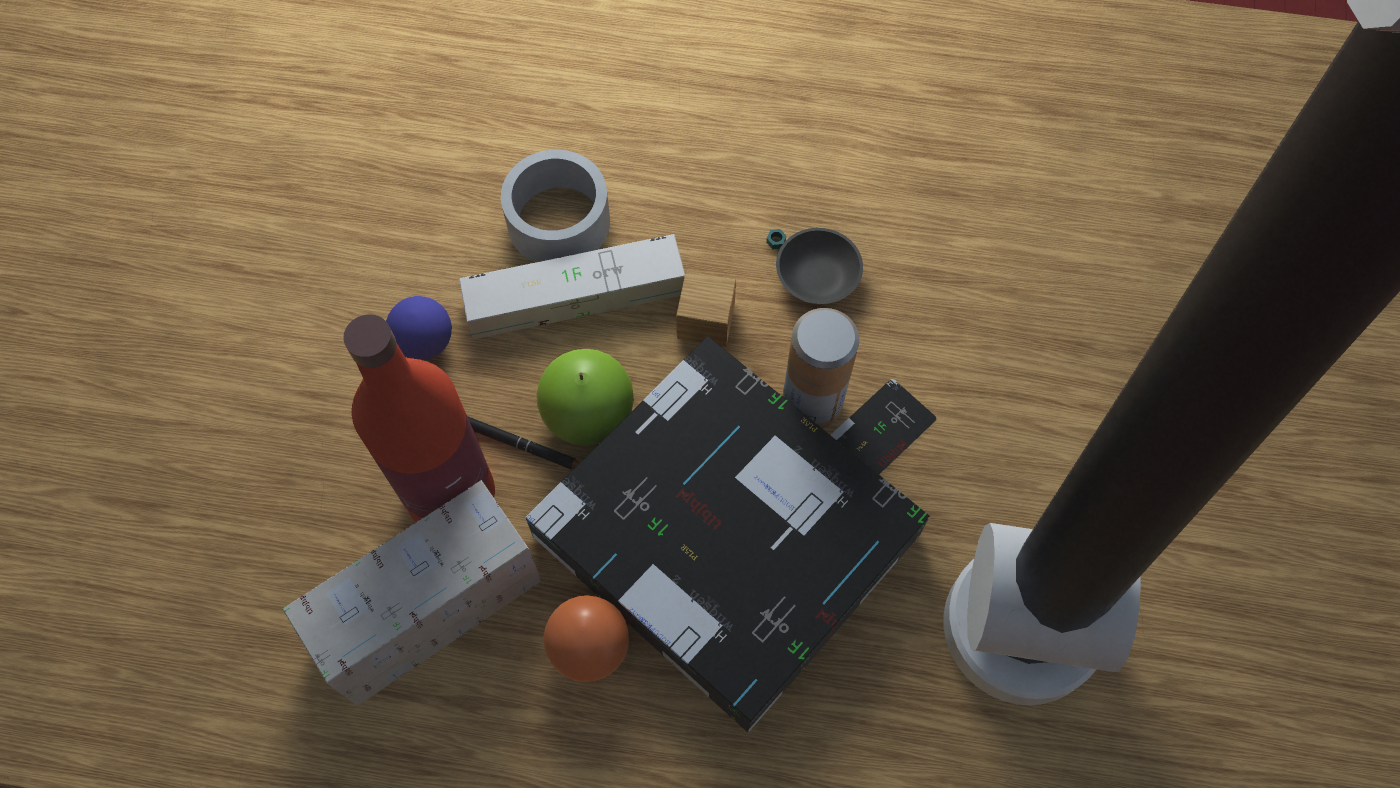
Tell me the distance between the box at column 572, row 286 and the can at column 821, row 364. In m, please. 0.258m.
What's the range from the camera to point column 645, row 5? In m, please. 1.303m.
Figure out whether point column 1217, row 333 or the can at column 821, row 364 is nearer the camera. Point column 1217, row 333.
dist the bottle at column 412, row 421 to point column 387, row 656? In m, please. 0.201m.
Which is the more faraway one, the bottle at column 412, row 421 or point column 1341, row 210? The bottle at column 412, row 421.
Check the photo: how much farther is point column 556, row 279 than point column 387, row 656? In m, please. 0.164m.
Tell me how far into the scene point column 635, row 188 sits, measured from the camera. In m, please. 1.215m.
